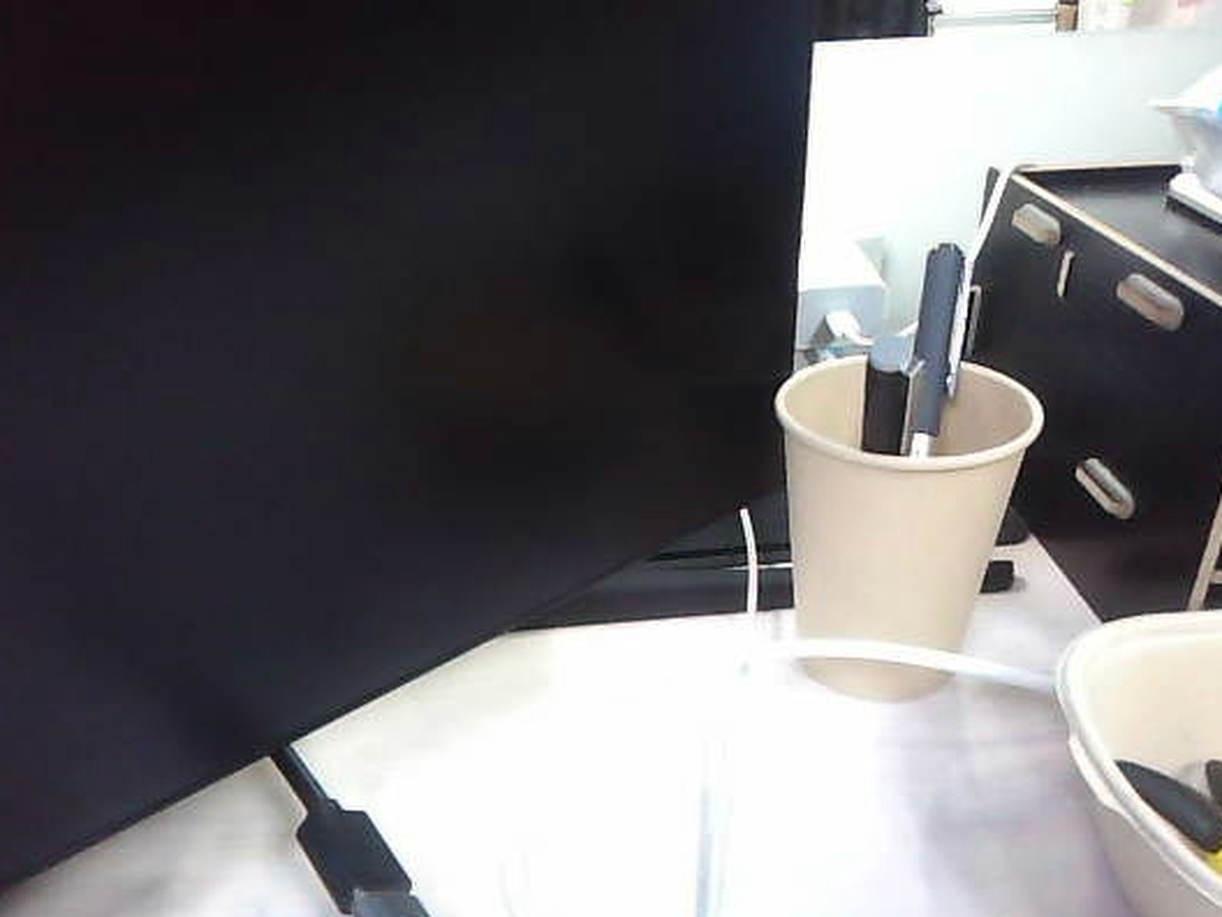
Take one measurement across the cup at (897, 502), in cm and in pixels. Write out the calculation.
Physical size ≈ 6.0 cm
Edge pixels: (791, 496), (1003, 509)
Size in pixels = √((1003 − 791)² + (509 − 496)²) = 212 px
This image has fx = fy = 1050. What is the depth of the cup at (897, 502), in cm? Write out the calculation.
Depth = focal length × physical size ÷ size in pixels = 1050 × 6.0 ÷ 212 = 29.7 cm
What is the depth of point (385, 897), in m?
0.254
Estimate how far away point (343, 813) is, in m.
0.275
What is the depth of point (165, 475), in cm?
20.9
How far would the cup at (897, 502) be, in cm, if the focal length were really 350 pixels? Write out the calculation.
Depth = focal length × physical size ÷ size in pixels = 350 × 6.0 ÷ 212 = 9.9 cm
